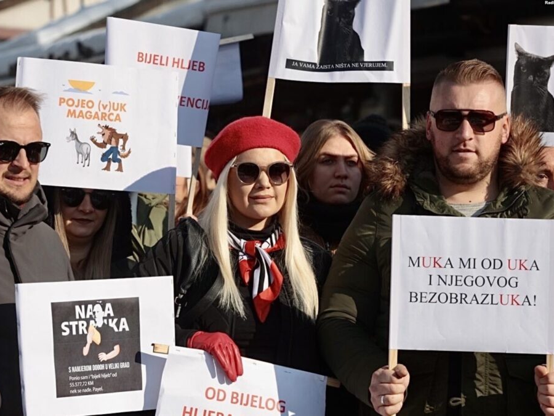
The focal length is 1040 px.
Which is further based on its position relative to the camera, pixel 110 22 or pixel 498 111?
pixel 110 22

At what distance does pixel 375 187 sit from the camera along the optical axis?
431 cm

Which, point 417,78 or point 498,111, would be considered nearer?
point 498,111

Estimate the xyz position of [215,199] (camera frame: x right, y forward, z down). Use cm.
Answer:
(-27, 447, -3)

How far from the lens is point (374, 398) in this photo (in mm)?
3884

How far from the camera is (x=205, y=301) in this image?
14.0 ft

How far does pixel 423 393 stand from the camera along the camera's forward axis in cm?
408

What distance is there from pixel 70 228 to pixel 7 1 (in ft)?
26.7

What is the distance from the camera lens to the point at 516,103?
532 centimetres

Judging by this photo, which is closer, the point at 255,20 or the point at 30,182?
the point at 30,182

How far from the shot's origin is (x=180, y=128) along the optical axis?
18.3ft

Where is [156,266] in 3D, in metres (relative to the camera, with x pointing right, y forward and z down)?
(-0.50, 4.30, 0.24)

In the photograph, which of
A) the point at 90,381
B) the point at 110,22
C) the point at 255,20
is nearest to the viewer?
the point at 90,381

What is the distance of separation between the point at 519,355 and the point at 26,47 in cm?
818

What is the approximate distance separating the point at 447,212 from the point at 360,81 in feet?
4.90

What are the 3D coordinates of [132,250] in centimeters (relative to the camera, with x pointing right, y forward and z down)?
(-76, 547, 22)

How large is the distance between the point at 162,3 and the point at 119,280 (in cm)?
648

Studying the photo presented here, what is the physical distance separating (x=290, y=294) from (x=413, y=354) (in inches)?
22.1

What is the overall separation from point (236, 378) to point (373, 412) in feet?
1.87

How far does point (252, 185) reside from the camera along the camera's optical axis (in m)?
4.46

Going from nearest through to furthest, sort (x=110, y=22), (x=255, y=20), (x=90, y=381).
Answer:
1. (x=90, y=381)
2. (x=110, y=22)
3. (x=255, y=20)

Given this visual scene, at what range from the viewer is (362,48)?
5516 millimetres

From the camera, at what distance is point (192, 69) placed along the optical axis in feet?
18.5
